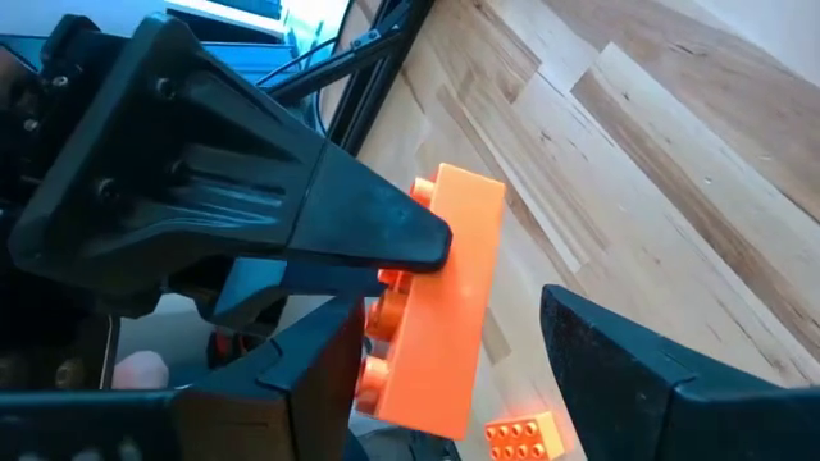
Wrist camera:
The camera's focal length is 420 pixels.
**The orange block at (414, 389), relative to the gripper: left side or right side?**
The lateral correction needed for the orange block at (414, 389) is to the left.

